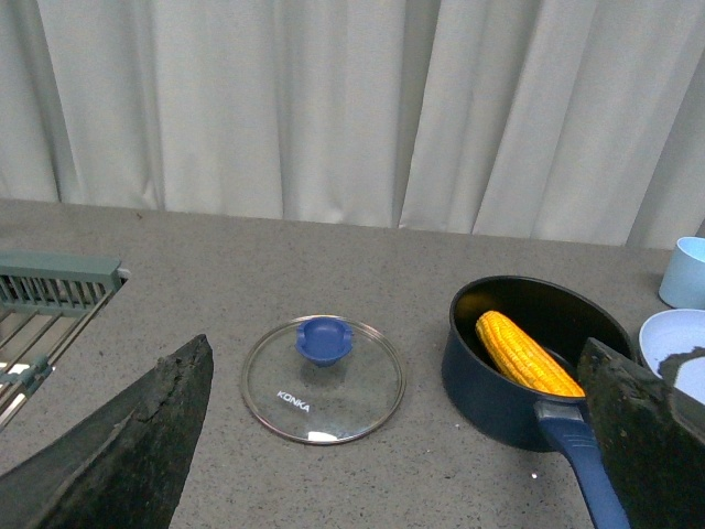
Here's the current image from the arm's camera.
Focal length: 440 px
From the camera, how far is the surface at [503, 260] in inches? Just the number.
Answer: 27.0
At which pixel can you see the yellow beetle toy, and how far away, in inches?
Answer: no yellow beetle toy in view
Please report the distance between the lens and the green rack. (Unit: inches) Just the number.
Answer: 24.7
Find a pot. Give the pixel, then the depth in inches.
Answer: [501, 381], 14.4 inches
